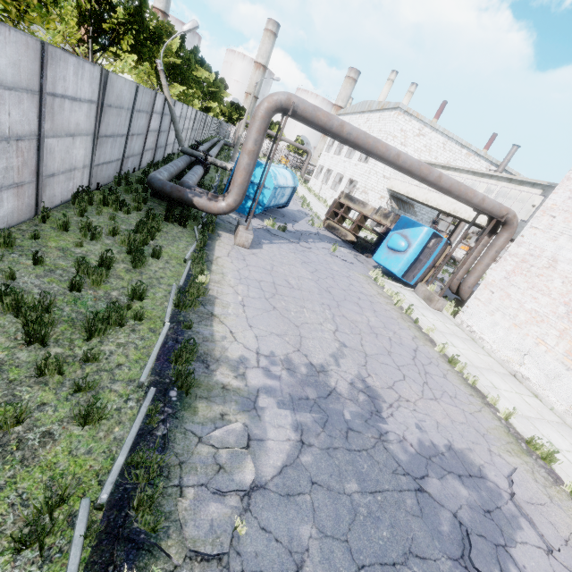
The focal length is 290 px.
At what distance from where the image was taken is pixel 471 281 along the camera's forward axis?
13859 mm

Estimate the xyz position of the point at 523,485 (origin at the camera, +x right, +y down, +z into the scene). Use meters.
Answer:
(4.67, 3.93, 5.63)

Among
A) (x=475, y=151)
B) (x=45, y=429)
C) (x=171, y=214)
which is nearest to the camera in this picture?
(x=45, y=429)

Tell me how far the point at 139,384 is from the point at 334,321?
5.78m

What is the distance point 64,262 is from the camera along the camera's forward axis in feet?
19.9

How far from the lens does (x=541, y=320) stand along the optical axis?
34.1 ft

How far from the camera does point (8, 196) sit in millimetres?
5977

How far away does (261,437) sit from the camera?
4.34 metres

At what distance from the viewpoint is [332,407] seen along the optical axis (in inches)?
216

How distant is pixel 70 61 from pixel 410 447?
11.2m

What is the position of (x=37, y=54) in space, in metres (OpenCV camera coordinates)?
(-4.89, -4.55, 5.61)

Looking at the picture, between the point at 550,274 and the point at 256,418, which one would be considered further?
the point at 550,274

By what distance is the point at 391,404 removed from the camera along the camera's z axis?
20.6ft

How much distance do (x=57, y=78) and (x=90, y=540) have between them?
8.64 m

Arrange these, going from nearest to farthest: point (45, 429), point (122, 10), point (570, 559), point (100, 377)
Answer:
point (45, 429), point (100, 377), point (570, 559), point (122, 10)

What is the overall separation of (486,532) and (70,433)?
6.15 metres

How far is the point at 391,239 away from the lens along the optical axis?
14.8 metres

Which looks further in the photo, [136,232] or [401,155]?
[401,155]

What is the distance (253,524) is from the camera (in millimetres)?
3328

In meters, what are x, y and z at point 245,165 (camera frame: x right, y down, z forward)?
(-1.39, -4.11, 9.77)

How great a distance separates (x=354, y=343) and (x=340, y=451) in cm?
362

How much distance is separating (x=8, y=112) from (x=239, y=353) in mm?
6267

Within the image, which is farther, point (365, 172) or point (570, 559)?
point (365, 172)
